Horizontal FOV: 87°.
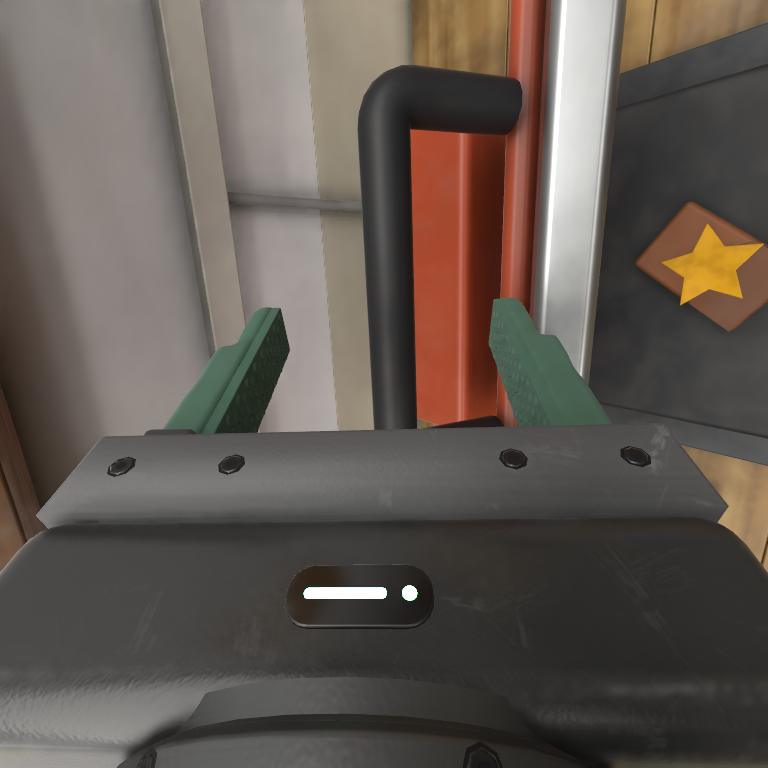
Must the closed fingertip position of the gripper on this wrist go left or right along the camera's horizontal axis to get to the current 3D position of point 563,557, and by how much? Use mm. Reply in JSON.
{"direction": "right", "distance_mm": 23}

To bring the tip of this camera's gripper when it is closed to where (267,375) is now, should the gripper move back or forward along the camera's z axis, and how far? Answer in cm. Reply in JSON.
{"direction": "back", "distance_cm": 2.2}

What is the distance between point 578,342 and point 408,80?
0.129 meters

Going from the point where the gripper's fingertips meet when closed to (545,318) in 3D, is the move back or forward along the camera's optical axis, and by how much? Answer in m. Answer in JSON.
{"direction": "forward", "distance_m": 0.023}

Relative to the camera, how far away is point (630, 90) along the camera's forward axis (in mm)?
451

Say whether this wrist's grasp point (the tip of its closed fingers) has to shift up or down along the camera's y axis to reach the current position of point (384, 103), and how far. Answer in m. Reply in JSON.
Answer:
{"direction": "up", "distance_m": 0.085}

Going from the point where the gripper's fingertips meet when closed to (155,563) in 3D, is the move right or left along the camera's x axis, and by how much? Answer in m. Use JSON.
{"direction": "left", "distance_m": 0.034}

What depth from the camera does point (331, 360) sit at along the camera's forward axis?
0.673 m

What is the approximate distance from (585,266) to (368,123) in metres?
0.107

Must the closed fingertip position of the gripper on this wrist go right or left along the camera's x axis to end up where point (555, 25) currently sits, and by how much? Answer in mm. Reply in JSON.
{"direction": "right", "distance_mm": 65}

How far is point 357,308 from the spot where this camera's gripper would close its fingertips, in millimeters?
539

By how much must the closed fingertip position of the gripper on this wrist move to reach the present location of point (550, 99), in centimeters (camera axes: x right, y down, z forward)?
(6.6, -9.1, 0.1)

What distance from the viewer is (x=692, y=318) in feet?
1.324

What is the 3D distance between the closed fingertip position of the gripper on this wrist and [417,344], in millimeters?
358

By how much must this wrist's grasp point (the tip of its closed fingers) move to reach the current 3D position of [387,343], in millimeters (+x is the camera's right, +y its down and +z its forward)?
(0, 5, 20)

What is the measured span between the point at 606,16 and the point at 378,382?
165 mm

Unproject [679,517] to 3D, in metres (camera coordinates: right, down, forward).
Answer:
(0.044, 0.020, 0.061)

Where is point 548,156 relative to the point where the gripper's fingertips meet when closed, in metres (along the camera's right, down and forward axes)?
(0.067, -0.071, 0.006)

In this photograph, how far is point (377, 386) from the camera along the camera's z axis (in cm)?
19.1

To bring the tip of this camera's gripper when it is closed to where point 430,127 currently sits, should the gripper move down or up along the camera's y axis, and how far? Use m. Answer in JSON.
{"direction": "up", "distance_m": 0.086}
